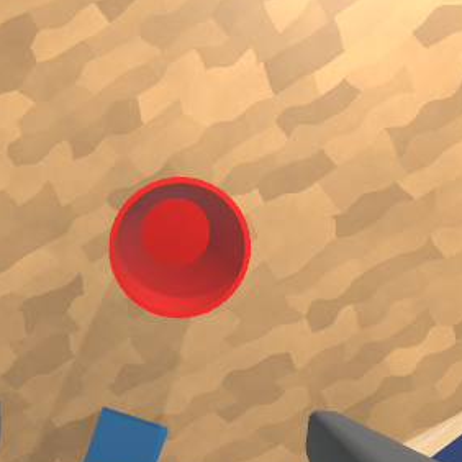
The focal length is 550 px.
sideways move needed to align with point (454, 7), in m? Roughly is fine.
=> Probably 0.18 m to the right.
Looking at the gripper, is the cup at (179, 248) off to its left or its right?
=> That's right.
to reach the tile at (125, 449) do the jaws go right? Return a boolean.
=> False
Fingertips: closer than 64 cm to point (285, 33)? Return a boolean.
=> True
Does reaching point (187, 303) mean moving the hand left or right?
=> Easy: right.
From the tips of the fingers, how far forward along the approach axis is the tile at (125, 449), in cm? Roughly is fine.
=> About 25 cm, forward only.
